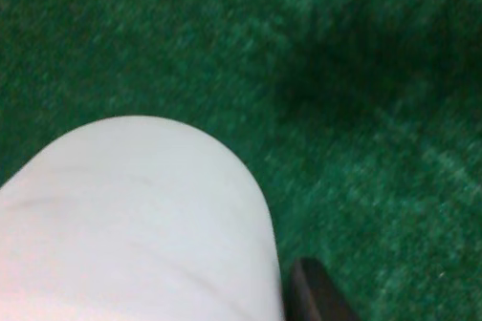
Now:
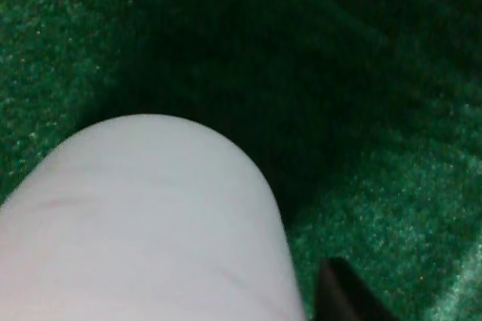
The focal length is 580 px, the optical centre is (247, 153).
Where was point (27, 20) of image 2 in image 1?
[334, 166]
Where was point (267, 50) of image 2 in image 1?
[439, 197]
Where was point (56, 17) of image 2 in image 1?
[347, 167]
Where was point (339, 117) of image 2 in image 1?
[470, 237]
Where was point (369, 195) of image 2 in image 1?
[481, 284]
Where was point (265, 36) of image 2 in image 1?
[439, 191]
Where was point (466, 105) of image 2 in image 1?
out of view
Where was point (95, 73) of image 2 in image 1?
[357, 195]
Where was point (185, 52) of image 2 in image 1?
[400, 192]
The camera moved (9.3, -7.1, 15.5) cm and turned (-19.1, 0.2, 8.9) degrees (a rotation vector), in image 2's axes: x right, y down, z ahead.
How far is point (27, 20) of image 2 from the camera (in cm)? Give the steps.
Match in image 1: (334, 166)
Lens distortion: small
Corrected for the turn = (334, 166) rotated by (19.1, -0.2, -8.9) degrees = (322, -47)
Shift in x = 322 - 27 = 295 px
Pixels from centre = 322 - 247 = 75 px
Depth = (focal length * move right - pixels from centre * move ahead) / shift = (580 * 9.3 - 75 * 15.5) / 295 = (5394 - 1162.5) / 295 = 4231.5 / 295 = 14.3 cm
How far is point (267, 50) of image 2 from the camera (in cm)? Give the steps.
Match in image 1: (439, 197)
Lens distortion: small
Corrected for the turn = (439, 197) rotated by (19.1, -0.2, -8.9) degrees = (434, -31)
Shift in x = 434 - 267 = 167 px
Pixels from centre = 434 - 247 = 187 px
Depth = (focal length * move right - pixels from centre * move ahead) / shift = (580 * 9.3 - 187 * 15.5) / 167 = (5394 - 2898.5) / 167 = 2495.5 / 167 = 14.9 cm
